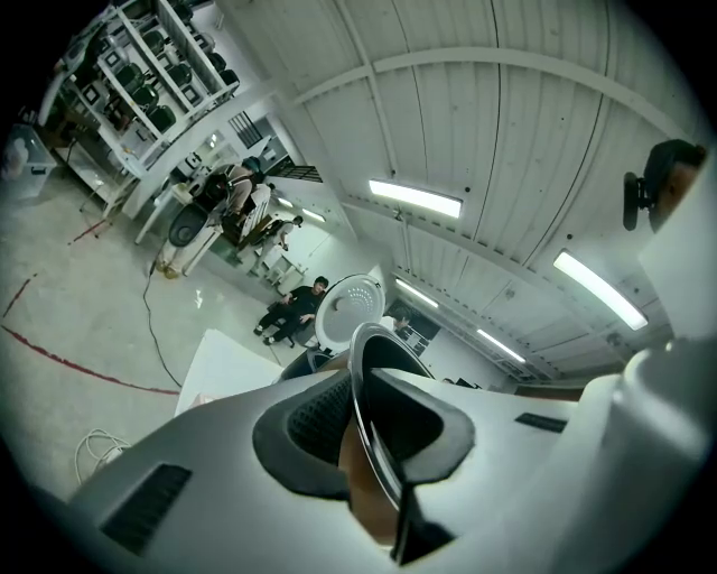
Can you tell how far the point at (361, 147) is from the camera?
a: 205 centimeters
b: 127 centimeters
a: 205 centimeters

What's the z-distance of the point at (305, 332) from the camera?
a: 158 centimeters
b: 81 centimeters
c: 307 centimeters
c: 307 centimeters

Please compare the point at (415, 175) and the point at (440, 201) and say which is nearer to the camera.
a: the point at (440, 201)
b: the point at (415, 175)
a: the point at (440, 201)

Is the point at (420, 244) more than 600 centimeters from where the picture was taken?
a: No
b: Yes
a: No

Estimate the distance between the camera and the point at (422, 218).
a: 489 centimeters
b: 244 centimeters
b: 244 centimeters

